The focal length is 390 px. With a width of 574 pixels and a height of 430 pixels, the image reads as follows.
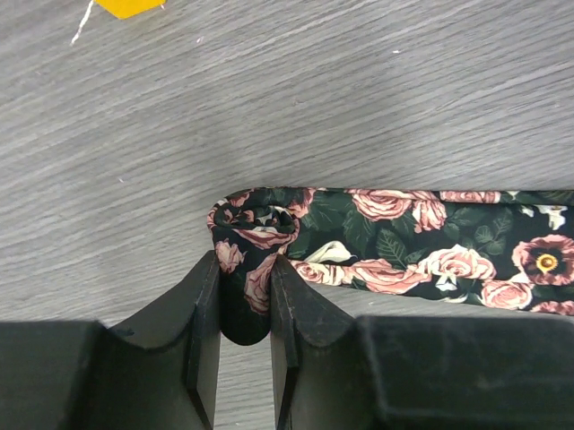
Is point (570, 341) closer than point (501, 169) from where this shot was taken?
Yes

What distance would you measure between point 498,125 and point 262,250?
4.51 inches

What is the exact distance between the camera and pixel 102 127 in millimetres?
187

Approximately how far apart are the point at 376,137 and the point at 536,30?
0.239 ft

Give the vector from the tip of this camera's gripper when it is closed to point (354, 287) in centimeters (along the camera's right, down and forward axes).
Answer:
(4.7, 1.4, 2.8)

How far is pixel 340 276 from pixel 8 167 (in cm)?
18.3

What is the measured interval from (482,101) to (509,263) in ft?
0.222

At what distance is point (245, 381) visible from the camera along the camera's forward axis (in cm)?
19.5

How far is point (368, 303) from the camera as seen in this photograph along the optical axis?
0.183m

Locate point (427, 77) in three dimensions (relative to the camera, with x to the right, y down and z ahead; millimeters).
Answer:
(59, -58, 169)

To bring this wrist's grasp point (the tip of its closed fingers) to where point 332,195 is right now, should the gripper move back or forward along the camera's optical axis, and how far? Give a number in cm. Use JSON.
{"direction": "forward", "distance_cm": 2.4}

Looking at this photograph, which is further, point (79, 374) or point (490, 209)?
point (490, 209)

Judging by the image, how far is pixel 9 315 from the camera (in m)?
0.206

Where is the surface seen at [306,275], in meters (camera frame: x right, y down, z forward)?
(0.008, 0.028, 0.178)

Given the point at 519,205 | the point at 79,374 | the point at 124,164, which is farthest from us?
the point at 124,164

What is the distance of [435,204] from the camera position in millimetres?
167

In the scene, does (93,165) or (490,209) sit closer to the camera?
(490,209)

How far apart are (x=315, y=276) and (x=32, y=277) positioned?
0.510 feet

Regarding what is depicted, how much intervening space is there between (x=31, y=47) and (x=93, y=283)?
0.127 meters

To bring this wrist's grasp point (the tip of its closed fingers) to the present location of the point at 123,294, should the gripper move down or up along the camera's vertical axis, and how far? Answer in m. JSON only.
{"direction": "down", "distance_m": 0.023}

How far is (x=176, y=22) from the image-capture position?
0.580ft

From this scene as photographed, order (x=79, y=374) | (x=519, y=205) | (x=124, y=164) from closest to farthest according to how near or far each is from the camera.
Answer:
(x=79, y=374), (x=519, y=205), (x=124, y=164)

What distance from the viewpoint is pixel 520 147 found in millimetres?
168

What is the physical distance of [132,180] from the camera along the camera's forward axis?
0.188 metres

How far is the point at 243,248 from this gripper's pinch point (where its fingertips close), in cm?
2.4

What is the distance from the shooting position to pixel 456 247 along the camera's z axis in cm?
16.7

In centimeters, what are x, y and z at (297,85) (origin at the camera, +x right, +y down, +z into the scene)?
(0.4, -5.8, 17.5)
